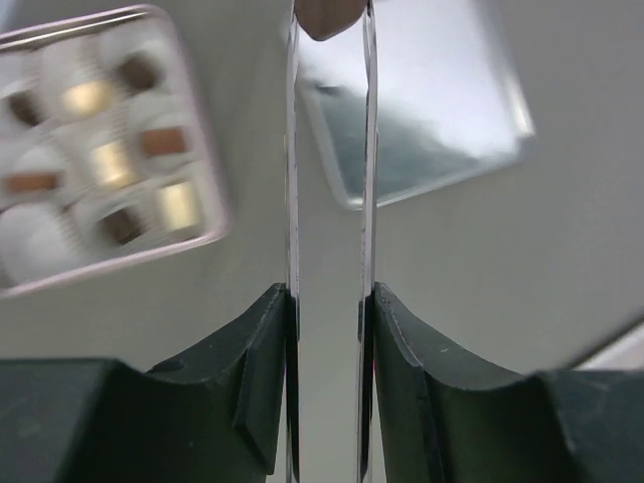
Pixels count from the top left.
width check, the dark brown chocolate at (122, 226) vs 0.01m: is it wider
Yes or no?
yes
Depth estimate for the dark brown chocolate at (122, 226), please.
It's roughly 32.8cm from the lens.
